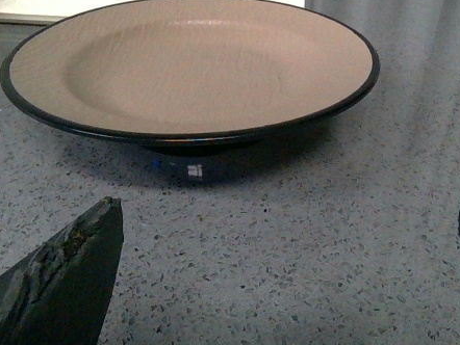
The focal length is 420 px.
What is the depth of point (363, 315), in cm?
15.8
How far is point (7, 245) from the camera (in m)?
0.183
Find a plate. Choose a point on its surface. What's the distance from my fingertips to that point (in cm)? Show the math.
Where the fingertips would meet: pixel (280, 210), depth ≈ 10.0 cm
Plate: pixel (190, 61), depth ≈ 31.0 cm
Forward = object depth - fingertip depth = 31.0 - 10.0 = 21.0 cm
Right of the fingertips ≈ -5.1 cm
Down from the fingertips ≈ -6.4 cm
Straight-line distance = √(forward² + right² + down²) = √(21.0² + (-5.1)² + (-6.4)²) = 22.5 cm
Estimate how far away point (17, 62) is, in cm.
23.0
